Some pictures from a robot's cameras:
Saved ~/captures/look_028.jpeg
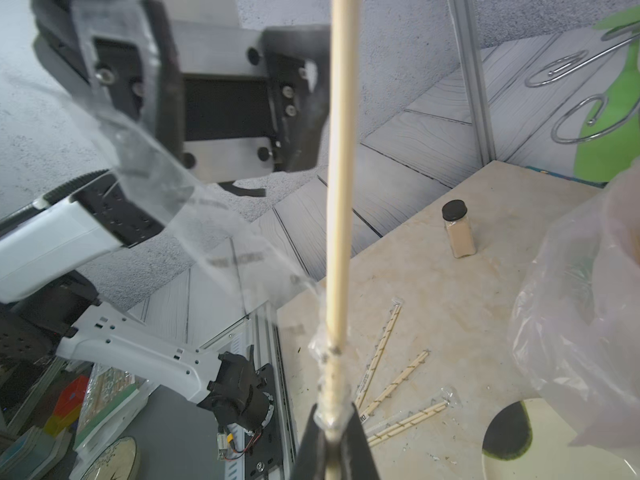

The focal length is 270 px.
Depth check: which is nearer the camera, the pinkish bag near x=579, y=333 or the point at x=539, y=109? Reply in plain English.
Between the pinkish bag near x=579, y=333 and the point at x=539, y=109, the one more in the foreground is the pinkish bag near x=579, y=333.
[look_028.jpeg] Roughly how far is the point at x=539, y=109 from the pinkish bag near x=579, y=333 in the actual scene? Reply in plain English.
The direct distance between the point at x=539, y=109 and the pinkish bag near x=579, y=333 works out to 55.1 centimeters.
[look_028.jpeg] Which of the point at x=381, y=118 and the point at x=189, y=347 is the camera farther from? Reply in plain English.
Between the point at x=381, y=118 and the point at x=189, y=347, the more distant from the lens is the point at x=381, y=118.
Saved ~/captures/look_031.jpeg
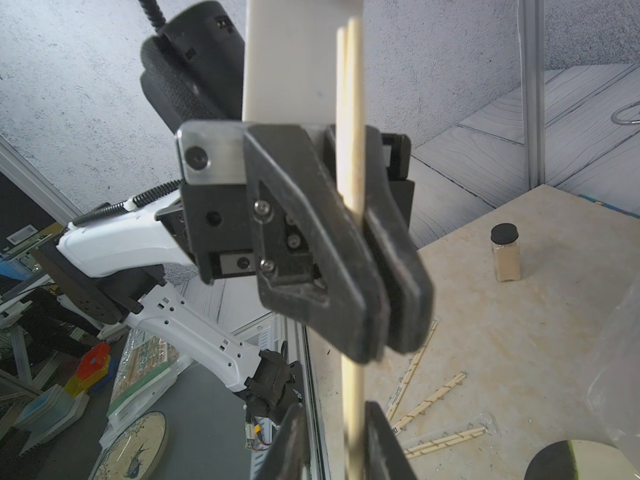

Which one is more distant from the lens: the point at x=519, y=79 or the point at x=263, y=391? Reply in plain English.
Given the point at x=519, y=79 and the point at x=263, y=391, the farther one from the lens is the point at x=519, y=79.
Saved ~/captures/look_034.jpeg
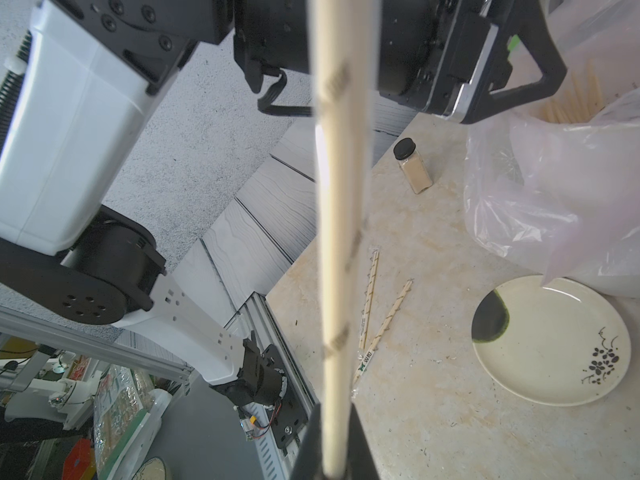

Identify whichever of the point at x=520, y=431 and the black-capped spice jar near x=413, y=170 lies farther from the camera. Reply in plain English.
In terms of distance to the camera, between the point at x=520, y=431 and the black-capped spice jar near x=413, y=170 the larger belongs to the black-capped spice jar near x=413, y=170.
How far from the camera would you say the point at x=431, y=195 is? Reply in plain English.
The scene depth at the point at x=431, y=195 is 55.0 centimeters.
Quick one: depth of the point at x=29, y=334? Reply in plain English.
From the lens, the point at x=29, y=334 is about 55.3 centimeters away.
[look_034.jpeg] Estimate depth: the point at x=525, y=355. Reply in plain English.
Measured from the camera, the point at x=525, y=355 is 30.9 centimeters away.
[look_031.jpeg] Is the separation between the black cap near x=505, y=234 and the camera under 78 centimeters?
yes
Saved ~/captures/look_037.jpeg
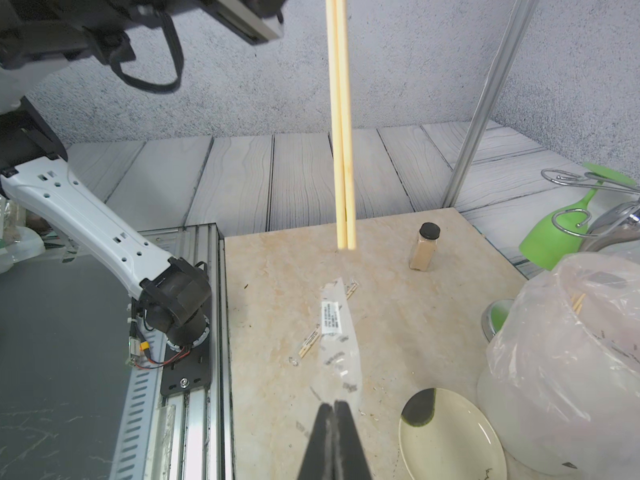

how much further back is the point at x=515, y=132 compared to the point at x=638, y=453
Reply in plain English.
The point at x=515, y=132 sits deeper in the scene than the point at x=638, y=453, by 44.6 centimeters.
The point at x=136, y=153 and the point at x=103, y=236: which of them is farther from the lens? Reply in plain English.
Comparing the point at x=136, y=153 with the point at x=103, y=236, the object at greater depth is the point at x=136, y=153.
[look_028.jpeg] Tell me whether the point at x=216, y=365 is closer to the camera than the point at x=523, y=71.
yes
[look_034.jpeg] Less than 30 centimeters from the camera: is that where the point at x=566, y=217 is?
yes
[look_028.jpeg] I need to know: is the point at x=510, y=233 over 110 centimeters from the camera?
no
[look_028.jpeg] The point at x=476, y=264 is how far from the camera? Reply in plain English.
From the lens, the point at x=476, y=264 is about 49.3 centimeters away.
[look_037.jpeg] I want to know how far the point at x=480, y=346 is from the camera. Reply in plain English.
The point at x=480, y=346 appears at a camera distance of 48.7 centimeters.
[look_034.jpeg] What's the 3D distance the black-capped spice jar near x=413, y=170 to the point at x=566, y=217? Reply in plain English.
Going straight from the black-capped spice jar near x=413, y=170 to the point at x=566, y=217 covers 37.4 centimeters.
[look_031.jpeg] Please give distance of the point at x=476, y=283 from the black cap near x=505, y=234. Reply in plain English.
Between the point at x=476, y=283 and the black cap near x=505, y=234, the distance is 11.5 centimeters.
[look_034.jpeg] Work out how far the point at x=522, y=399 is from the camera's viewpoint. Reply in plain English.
The image puts the point at x=522, y=399 at a depth of 29.2 centimeters.
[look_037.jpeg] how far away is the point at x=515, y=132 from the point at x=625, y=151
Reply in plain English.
Going straight from the point at x=625, y=151 to the point at x=515, y=132 covers 21.7 centimeters.
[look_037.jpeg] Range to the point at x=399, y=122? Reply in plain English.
The point at x=399, y=122 sits 66.7 centimeters from the camera.
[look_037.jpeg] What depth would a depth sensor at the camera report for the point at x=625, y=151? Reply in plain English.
In camera coordinates, the point at x=625, y=151 has a depth of 46.8 centimeters.
